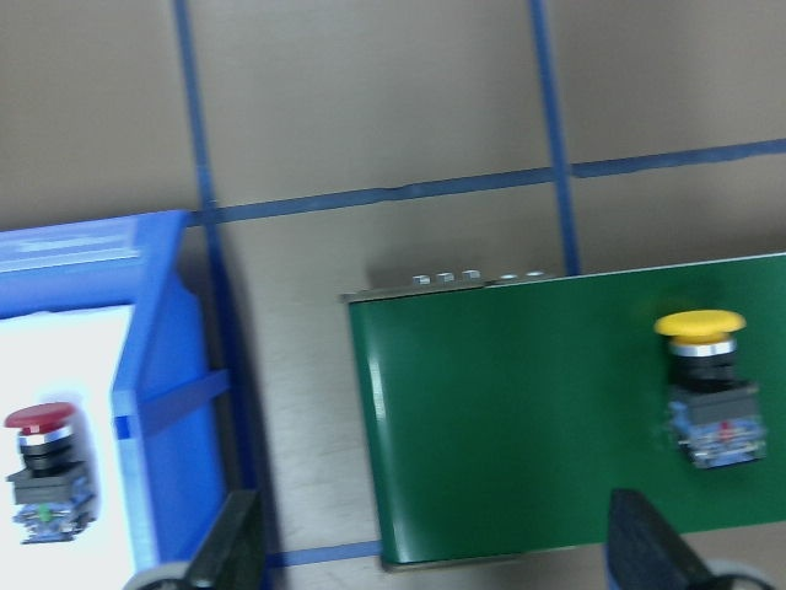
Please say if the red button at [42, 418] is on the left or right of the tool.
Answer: left
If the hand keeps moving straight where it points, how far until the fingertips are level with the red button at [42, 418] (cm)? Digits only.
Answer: 16.4
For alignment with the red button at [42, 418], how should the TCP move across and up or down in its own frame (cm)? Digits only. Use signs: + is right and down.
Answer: -21.8, 3.2
